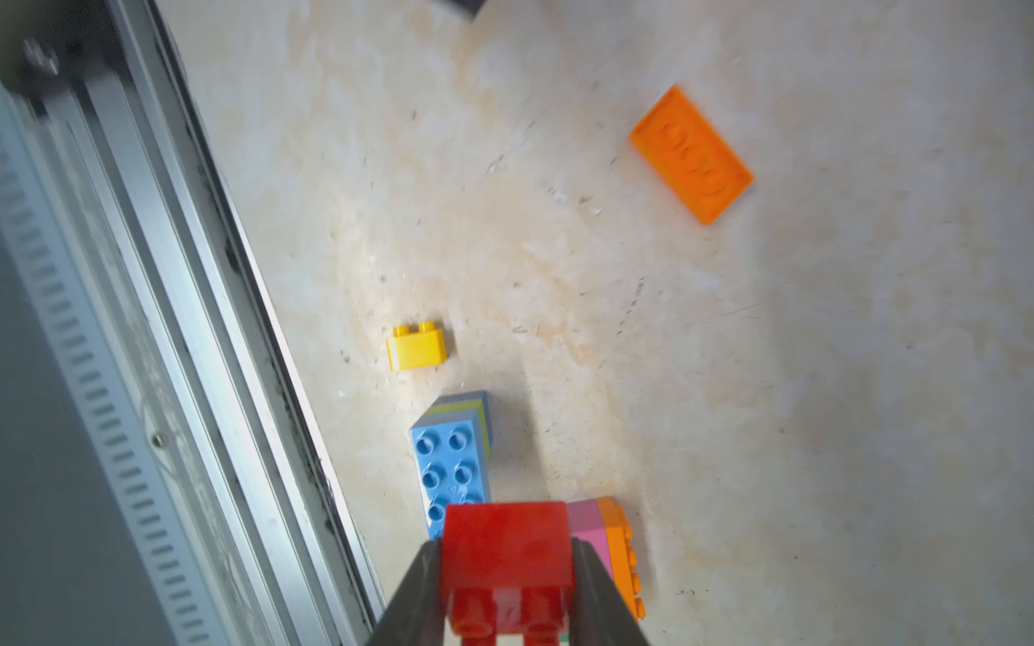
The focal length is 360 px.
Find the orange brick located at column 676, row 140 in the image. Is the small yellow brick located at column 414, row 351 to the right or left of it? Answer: Left
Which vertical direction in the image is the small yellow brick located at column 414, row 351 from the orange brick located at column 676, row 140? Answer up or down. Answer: Down
